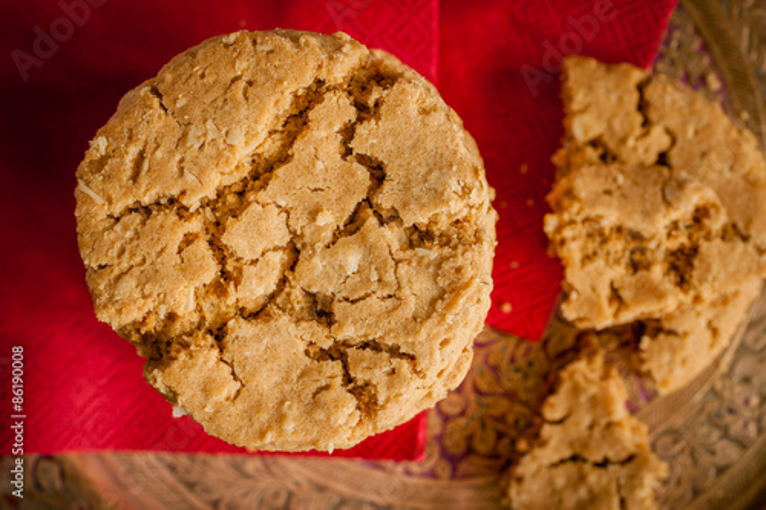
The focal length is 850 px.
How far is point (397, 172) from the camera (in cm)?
13.7
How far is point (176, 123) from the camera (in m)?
0.14
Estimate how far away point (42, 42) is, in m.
0.17
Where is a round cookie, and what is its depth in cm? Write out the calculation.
Location: (290, 236)
Endpoints: (152, 80), (431, 405)
Apparent span = √((431 - 152)² + (405 - 80)²) = 428 px
Actual span ≈ 7.0 cm
Distance from the camera = focal length × actual span / apparent span = 850 × 7.0 / 428 = 13.9 cm
